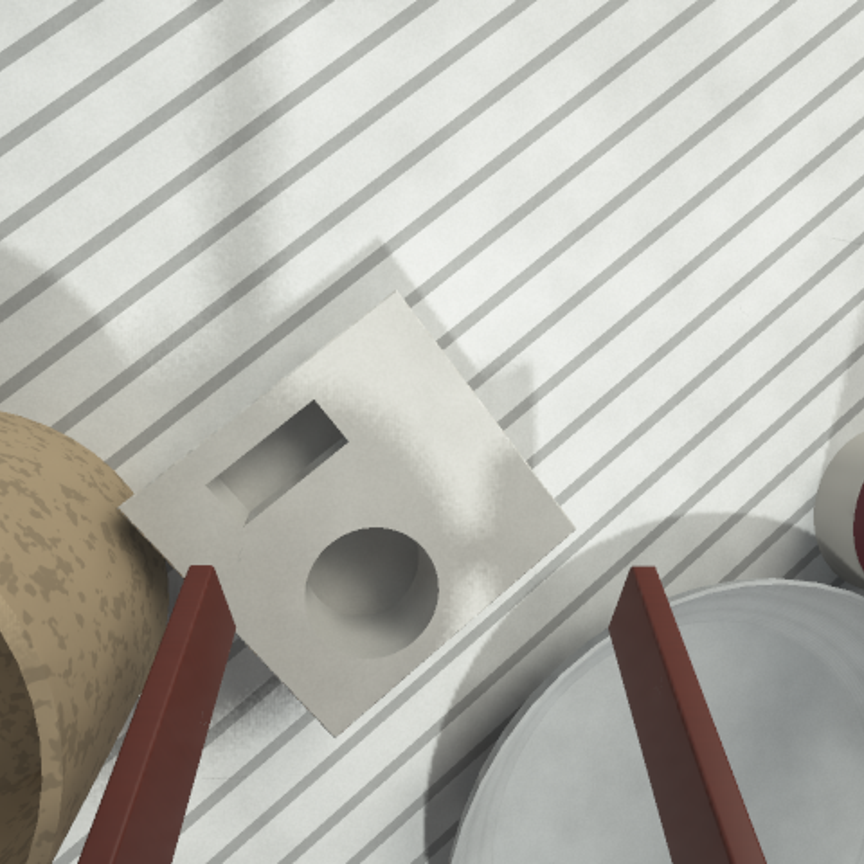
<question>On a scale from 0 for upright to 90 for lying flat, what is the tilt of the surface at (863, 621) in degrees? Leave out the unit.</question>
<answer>37</answer>
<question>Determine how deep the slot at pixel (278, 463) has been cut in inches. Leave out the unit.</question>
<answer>0.6</answer>
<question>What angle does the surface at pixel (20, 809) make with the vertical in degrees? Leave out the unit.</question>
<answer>0</answer>
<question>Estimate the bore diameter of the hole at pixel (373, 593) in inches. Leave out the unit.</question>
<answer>1.3</answer>
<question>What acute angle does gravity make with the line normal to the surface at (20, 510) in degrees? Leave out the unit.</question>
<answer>90</answer>
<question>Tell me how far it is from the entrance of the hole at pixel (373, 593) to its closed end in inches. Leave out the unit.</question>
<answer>1.0</answer>
